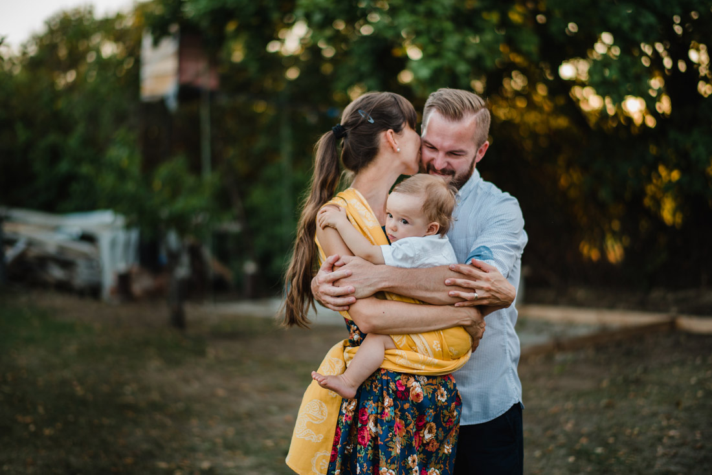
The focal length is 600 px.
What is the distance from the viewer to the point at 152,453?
450 cm

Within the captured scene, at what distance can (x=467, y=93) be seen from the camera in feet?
6.97

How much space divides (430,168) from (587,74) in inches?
165

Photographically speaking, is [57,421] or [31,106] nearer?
[57,421]

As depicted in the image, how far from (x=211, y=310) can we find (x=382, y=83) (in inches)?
228

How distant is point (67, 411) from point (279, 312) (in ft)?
12.0

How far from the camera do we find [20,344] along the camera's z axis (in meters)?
6.73

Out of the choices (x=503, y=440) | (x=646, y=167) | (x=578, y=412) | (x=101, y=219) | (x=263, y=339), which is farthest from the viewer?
(x=101, y=219)

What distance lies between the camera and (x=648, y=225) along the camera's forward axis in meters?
8.20

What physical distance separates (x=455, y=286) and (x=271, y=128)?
11.6 meters

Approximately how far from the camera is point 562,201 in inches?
370

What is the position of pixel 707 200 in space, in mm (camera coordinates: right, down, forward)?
(4185, -435, 7156)

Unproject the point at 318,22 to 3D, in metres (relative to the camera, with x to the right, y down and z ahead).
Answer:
(-0.38, -2.22, 6.22)

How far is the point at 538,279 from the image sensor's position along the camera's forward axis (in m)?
9.96

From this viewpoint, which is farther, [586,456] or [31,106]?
[31,106]

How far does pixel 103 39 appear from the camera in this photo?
14.9 meters

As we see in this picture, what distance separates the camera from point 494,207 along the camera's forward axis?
201 centimetres

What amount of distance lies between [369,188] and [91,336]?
655 cm

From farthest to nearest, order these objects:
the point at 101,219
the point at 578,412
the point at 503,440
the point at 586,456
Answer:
the point at 101,219 → the point at 578,412 → the point at 586,456 → the point at 503,440

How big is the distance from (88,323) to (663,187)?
7379 millimetres

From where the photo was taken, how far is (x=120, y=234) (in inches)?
448

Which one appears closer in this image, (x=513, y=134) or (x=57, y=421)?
(x=57, y=421)

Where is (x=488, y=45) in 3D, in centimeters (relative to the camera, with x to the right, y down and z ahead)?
(129, -187, 586)
